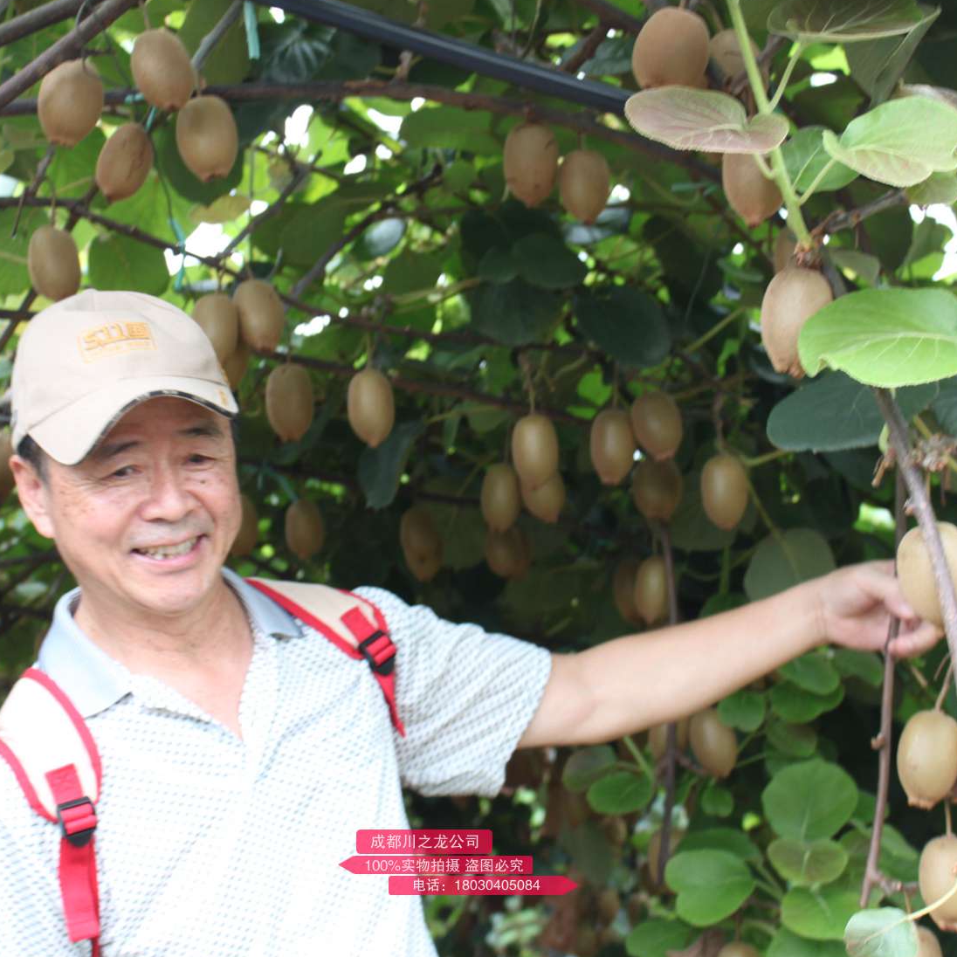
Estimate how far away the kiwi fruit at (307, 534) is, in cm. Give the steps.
Edge pixels: (305, 499), (305, 561)
Actual size ≈ 8.1 cm
Size in pixels = 561 - 499 = 62 px
Focal length ≈ 1520 px
Distance from the camera = focal length · actual size / size in pixels = 1520 · 8.1 / 62 = 198.6 cm
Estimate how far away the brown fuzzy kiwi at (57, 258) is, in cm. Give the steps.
Edge pixels: (54, 225), (54, 302)
Actual size ≈ 7.5 cm
Size in pixels = 302 - 225 = 77 px
Distance from the camera = focal length · actual size / size in pixels = 1520 · 7.5 / 77 = 148.1 cm
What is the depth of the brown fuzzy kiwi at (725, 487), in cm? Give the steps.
Edge pixels: (725, 452), (725, 531)
Actual size ≈ 8.3 cm
Size in pixels = 531 - 452 = 79 px
Distance from the camera = focal length · actual size / size in pixels = 1520 · 8.3 / 79 = 159.7 cm
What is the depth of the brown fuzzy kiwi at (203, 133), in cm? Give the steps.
Edge pixels: (207, 94), (207, 181)
Actual size ≈ 7.9 cm
Size in pixels = 181 - 94 = 87 px
Distance from the camera = focal length · actual size / size in pixels = 1520 · 7.9 / 87 = 138.0 cm
